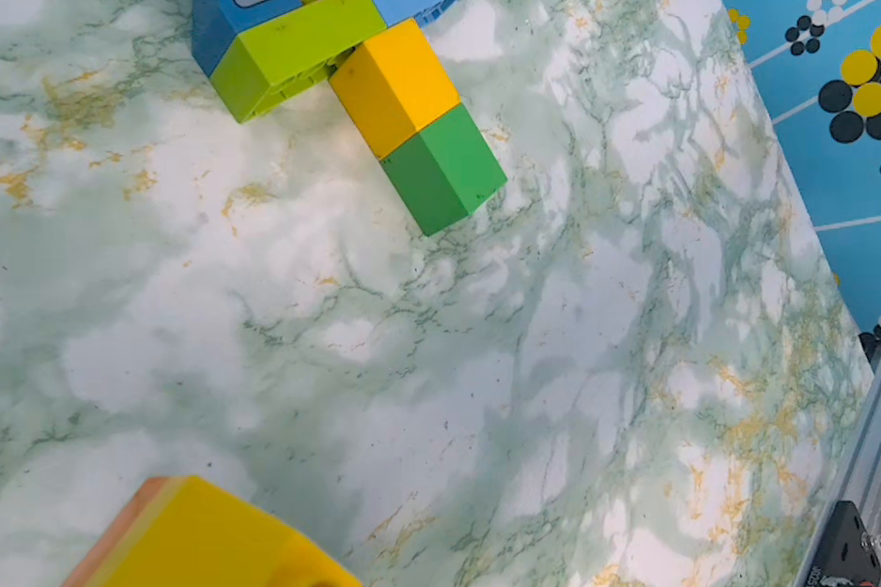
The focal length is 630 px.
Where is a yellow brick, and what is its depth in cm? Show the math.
Position in the image: (396, 90)
Endpoints: (349, 115), (437, 59)
Apparent size = sqrt((437 - 349)^2 + (115 - 59)^2) = 104 px
Actual size: about 4.3 cm
Distance from the camera = focal length * actual size / apparent size = 630 * 4.3 / 104 = 26.0 cm
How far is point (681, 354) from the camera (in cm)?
40.4
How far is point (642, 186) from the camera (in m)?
0.412
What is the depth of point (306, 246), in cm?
25.2
